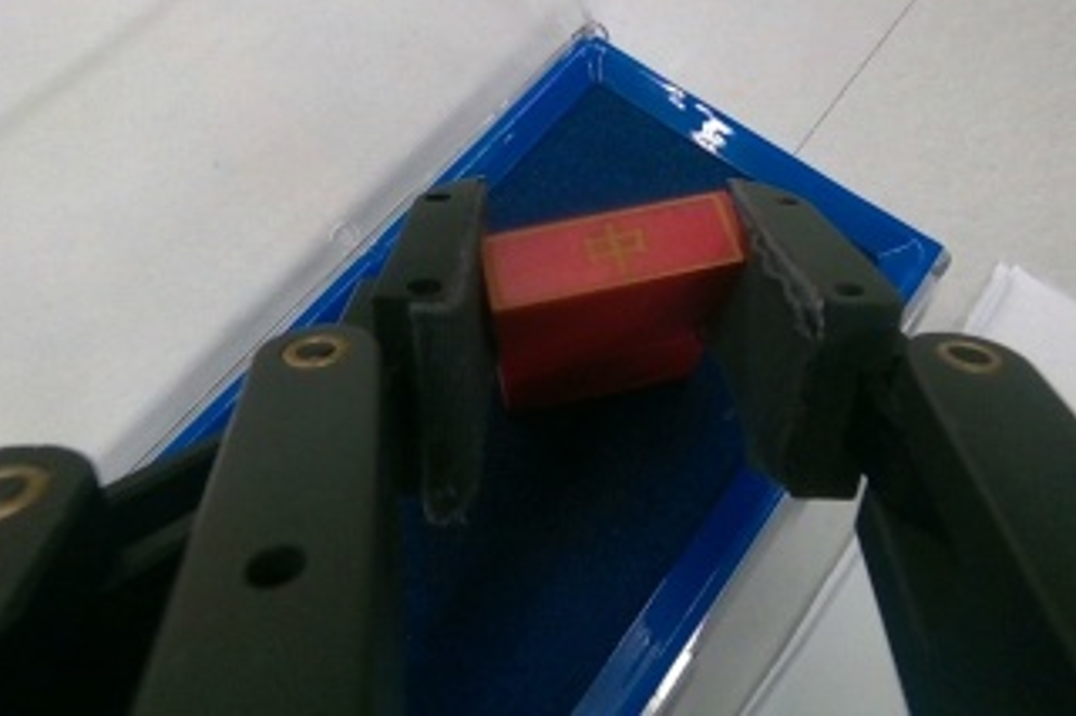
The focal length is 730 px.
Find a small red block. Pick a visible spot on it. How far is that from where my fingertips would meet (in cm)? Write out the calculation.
Where the fingertips would meet: at (587, 281), depth ≈ 10.8 cm
Small red block: at (606, 290), depth ≈ 8.1 cm
Forward = object depth − fingertip depth = 8.1 − 10.8 = -2.7 cm
Right of the fingertips ≈ 0.1 cm
Down from the fingertips ≈ 0.2 cm
Distance = √(forward² + right² + down²) = √((-2.7)² + 0.1² + 0.2²) = 2.7 cm
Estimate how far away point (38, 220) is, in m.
0.153
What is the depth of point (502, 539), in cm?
11.4
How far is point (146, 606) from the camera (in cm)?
6.0
